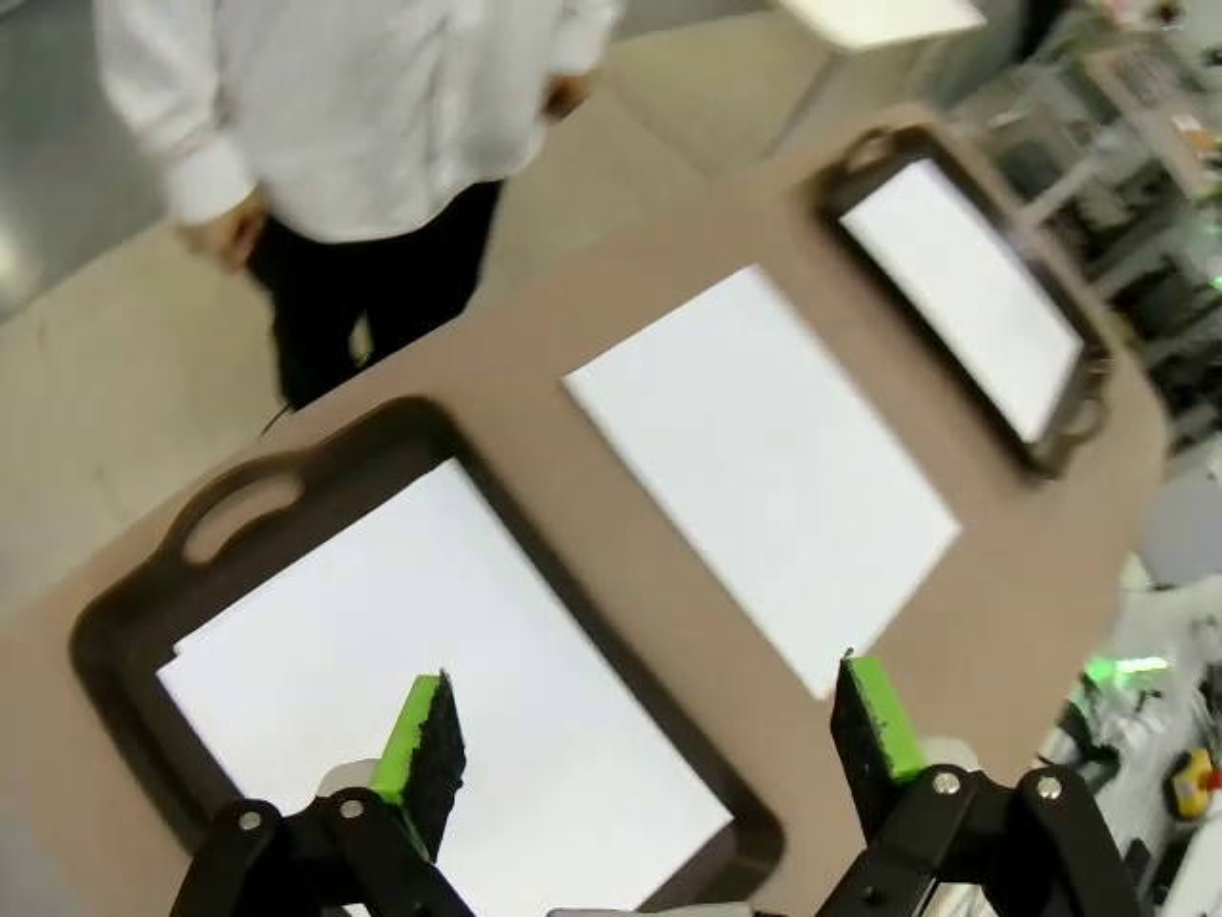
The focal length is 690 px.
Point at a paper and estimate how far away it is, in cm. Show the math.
Pixel: (728, 409)
Opposite edges: (657, 321), (895, 615)
Size in pixels = √((895 - 657)² + (615 - 321)²) = 378 px
Physical size ≈ 29.7 cm
Depth = focal length × physical size / size in pixels = 690 × 29.7 / 378 = 54.2 cm
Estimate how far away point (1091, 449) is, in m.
0.656
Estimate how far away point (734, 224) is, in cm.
58.9
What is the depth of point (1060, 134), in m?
2.938
